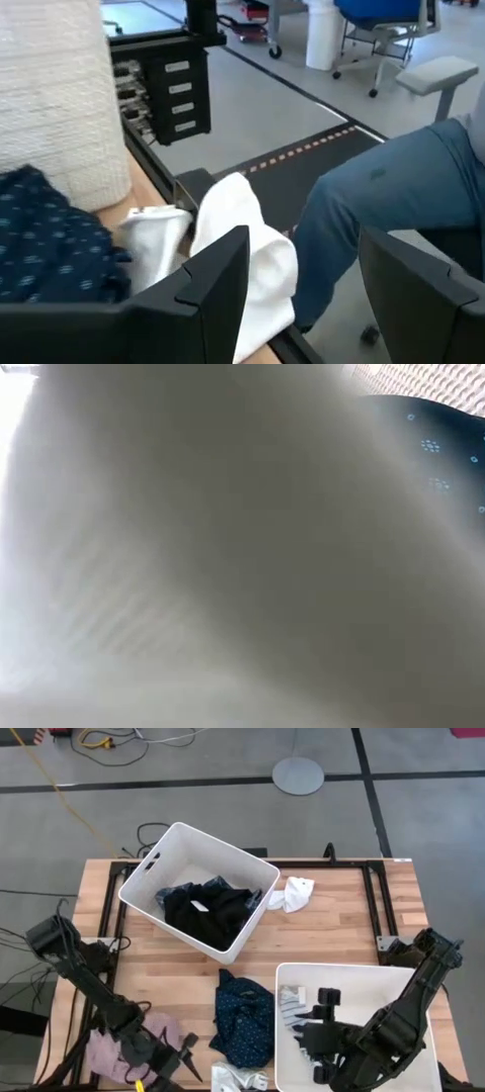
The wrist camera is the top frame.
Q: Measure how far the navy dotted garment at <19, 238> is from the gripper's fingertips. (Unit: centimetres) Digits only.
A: 15.8
